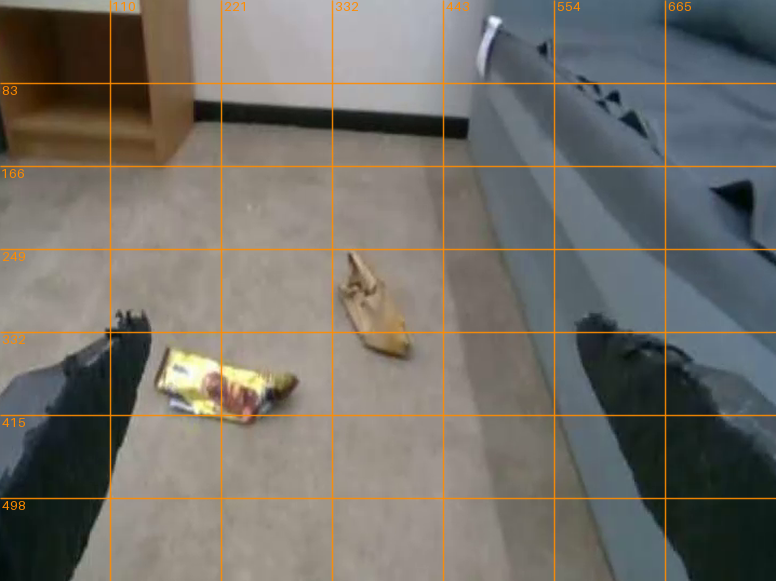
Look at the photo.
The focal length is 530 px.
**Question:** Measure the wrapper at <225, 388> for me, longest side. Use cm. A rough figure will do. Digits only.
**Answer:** 18

